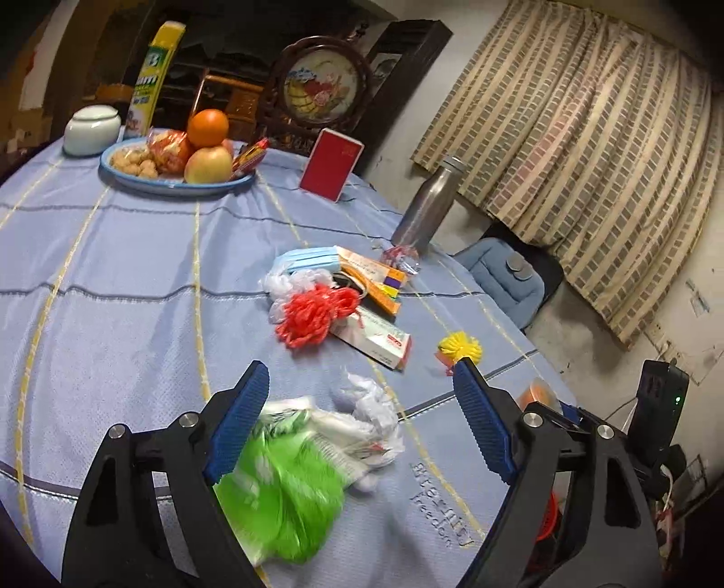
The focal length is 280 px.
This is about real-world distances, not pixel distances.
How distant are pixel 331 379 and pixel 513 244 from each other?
1.160 metres

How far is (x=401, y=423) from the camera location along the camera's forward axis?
221 millimetres

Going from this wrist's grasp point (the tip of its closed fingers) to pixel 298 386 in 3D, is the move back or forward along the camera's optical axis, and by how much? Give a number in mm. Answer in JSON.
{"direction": "forward", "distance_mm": 77}

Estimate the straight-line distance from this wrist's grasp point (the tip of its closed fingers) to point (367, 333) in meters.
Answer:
0.138

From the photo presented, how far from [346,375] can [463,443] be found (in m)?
0.133

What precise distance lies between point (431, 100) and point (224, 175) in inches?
66.16

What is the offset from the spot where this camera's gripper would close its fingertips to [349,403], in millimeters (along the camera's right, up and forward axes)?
(-11, -59, 86)

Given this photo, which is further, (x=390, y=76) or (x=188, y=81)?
(x=188, y=81)

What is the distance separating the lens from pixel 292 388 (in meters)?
0.203

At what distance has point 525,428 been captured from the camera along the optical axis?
0.065 m

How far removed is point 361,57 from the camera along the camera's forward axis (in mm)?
496

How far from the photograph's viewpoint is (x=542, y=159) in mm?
910

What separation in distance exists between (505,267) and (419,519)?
113.4 centimetres

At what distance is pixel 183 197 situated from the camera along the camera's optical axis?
336mm

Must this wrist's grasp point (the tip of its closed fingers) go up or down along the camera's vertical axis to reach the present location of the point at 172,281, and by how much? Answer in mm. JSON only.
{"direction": "up", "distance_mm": 43}

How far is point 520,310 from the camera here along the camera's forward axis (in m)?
1.012

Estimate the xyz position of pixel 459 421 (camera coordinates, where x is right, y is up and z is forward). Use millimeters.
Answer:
(98, -134, 250)

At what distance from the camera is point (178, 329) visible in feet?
0.608

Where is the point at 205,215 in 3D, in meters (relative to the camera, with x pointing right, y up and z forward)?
(-0.217, 0.103, 0.329)

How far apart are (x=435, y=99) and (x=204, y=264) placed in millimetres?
1835

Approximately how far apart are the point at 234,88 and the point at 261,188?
3.475 ft

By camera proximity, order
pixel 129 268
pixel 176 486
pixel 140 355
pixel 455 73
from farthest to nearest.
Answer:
pixel 455 73 > pixel 129 268 > pixel 140 355 > pixel 176 486

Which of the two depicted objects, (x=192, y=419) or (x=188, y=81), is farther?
(x=188, y=81)

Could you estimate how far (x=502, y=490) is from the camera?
0.188 m

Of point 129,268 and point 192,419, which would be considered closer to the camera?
point 192,419

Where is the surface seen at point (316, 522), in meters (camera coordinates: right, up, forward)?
(-0.022, -0.110, 0.096)

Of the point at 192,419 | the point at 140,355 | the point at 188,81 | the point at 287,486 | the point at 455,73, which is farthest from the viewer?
the point at 188,81
